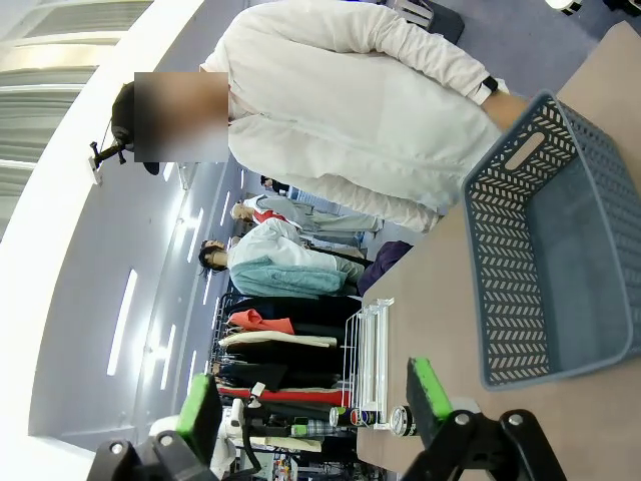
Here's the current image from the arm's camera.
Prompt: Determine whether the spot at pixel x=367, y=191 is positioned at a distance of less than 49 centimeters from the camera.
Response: nope

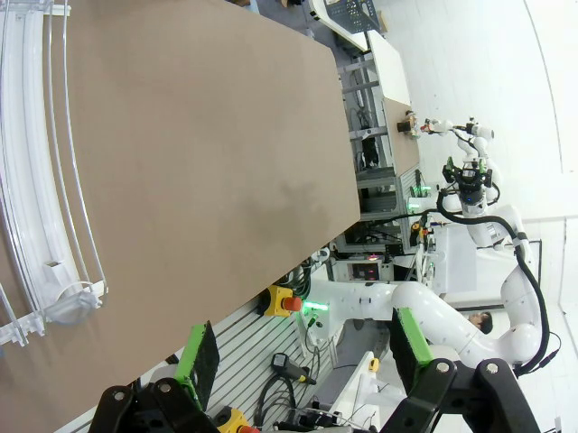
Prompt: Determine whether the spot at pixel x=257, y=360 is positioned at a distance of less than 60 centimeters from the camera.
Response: nope

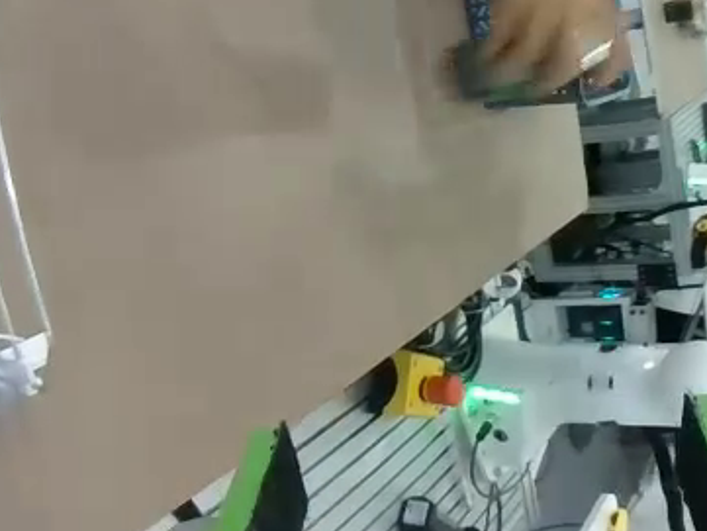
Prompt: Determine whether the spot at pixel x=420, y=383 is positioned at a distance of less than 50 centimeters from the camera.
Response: nope

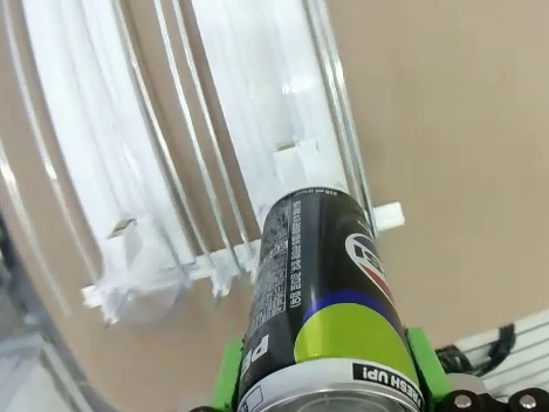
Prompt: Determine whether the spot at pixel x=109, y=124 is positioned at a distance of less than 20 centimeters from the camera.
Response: nope

